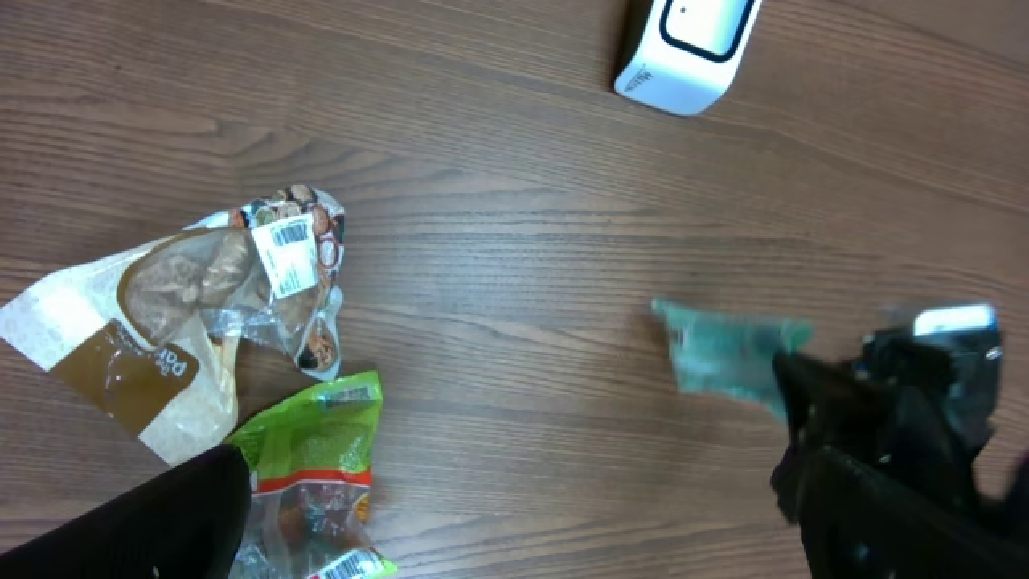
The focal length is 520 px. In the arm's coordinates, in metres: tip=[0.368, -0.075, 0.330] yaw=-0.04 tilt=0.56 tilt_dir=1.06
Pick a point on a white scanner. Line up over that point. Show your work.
White scanner: at (687, 34)
Where the gripper would land: (397, 347)
Offset right in the image ≈ 0.217 m
Offset up in the image ≈ 0.255 m
Image right, in the arm's axes = (cos(yaw), sin(yaw)) = (cos(-0.04), sin(-0.04)) = (0.999, -0.040)
Image up, in the arm's axes = (-sin(yaw), cos(yaw)) = (0.040, 0.999)
Move = offset right × image right + offset up × image up = 0.217 × (0.999, -0.040) + 0.255 × (0.040, 0.999) = (0.227, 0.246) m
Target = tip + move = (0.368, -0.075) + (0.227, 0.246) = (0.595, 0.171) m
Distance to move = √(0.227² + 0.246²) = 0.335 m
Lined up before the move (within 0.02 m)? 0.335 ≥ 0.02, so no
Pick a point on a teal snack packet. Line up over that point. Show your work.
Teal snack packet: at (724, 344)
Where the gripper would land: (397, 347)
Offset right in the image ≈ 0.251 m
Offset up in the image ≈ 0.006 m
Image right, in the arm's axes = (cos(yaw), sin(yaw)) = (cos(-0.04), sin(-0.04)) = (0.999, -0.040)
Image up, in the arm's axes = (-sin(yaw), cos(yaw)) = (0.040, 0.999)
Move = offset right × image right + offset up × image up = 0.251 × (0.999, -0.040) + 0.006 × (0.040, 0.999) = (0.251, -0.004) m
Target = tip + move = (0.368, -0.075) + (0.251, -0.004) = (0.619, -0.079) m
Distance to move = √(0.251² + (-0.004)²) = 0.251 m
Lined up before the move (within 0.02 m)? 0.251 ≥ 0.02, so no
